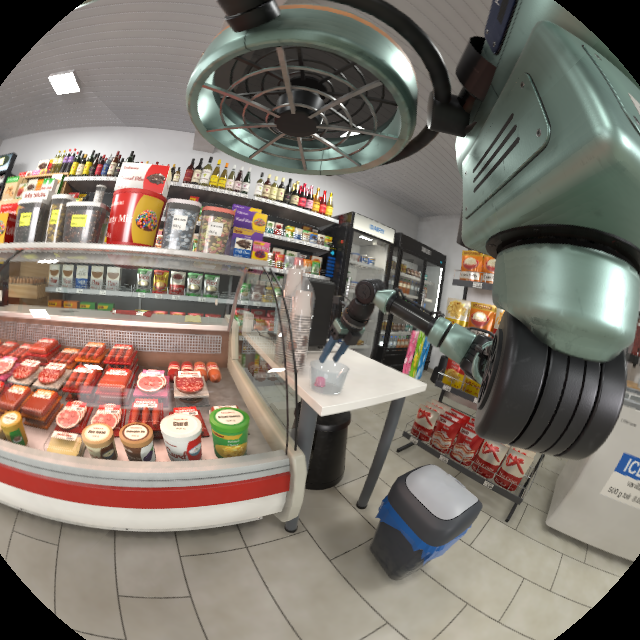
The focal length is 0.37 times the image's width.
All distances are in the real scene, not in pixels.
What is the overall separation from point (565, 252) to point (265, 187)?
2.405m

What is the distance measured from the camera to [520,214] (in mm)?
75

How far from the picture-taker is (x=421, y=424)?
1414mm

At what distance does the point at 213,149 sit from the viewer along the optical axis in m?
1.985

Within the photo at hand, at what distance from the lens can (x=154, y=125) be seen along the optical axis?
1561mm

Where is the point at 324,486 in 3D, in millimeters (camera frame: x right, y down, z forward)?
(25, 937, 1119)

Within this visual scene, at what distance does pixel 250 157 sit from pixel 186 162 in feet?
8.743

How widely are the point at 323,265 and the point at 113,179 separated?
2428 mm

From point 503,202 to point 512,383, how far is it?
0.091 meters

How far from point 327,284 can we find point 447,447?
122.4 centimetres

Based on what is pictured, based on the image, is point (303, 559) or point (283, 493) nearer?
point (283, 493)

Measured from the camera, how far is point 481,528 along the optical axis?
2.396 feet

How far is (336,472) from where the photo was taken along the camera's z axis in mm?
1157

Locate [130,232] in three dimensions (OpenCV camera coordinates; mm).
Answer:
(-630, -291, 582)

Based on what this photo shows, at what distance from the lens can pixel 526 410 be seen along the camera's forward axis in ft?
0.279

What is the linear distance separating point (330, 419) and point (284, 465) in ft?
2.004

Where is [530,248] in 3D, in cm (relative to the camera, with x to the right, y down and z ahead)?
(11.0, -3.7, 8.7)

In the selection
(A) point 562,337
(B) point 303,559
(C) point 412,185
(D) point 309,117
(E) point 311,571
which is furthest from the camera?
(C) point 412,185

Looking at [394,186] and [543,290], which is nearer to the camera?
[543,290]

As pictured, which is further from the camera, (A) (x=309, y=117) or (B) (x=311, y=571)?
(B) (x=311, y=571)

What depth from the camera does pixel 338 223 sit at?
2544 millimetres

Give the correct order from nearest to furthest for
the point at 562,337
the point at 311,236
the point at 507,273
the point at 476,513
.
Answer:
1. the point at 562,337
2. the point at 507,273
3. the point at 476,513
4. the point at 311,236

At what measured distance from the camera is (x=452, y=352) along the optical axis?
40.0cm
